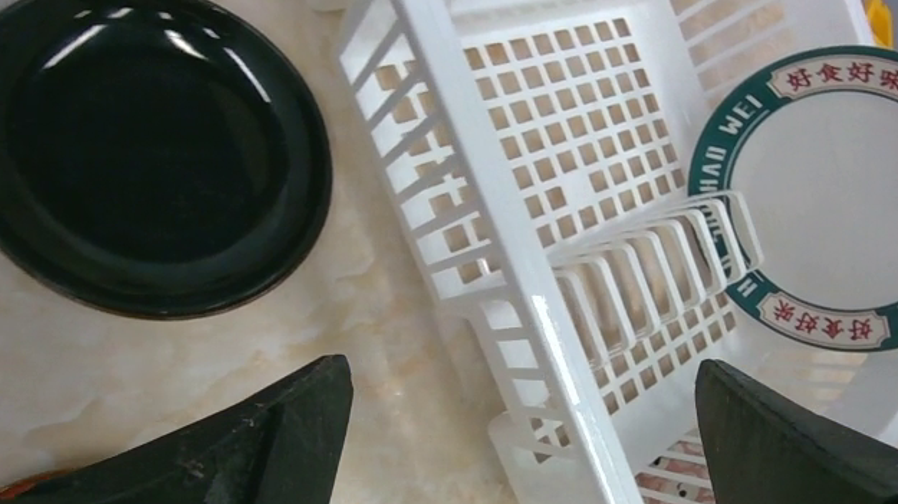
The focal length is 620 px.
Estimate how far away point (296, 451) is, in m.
0.115
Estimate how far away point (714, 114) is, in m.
0.426
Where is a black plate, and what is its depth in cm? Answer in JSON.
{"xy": [138, 152], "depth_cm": 27.9}
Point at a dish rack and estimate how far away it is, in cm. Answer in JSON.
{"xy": [540, 72], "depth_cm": 41.3}
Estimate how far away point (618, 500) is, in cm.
24.0
